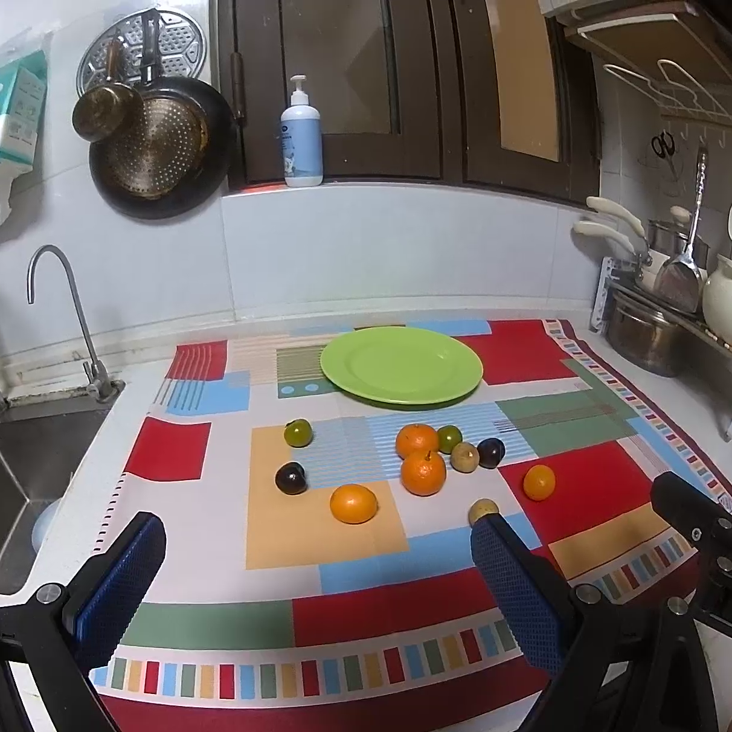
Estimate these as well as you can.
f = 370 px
The breadth of the small orange at x=424, y=470 is about 3.9 cm.
For the small orange at x=424, y=470 versus the green plate at x=414, y=366, the deeper object is the green plate.
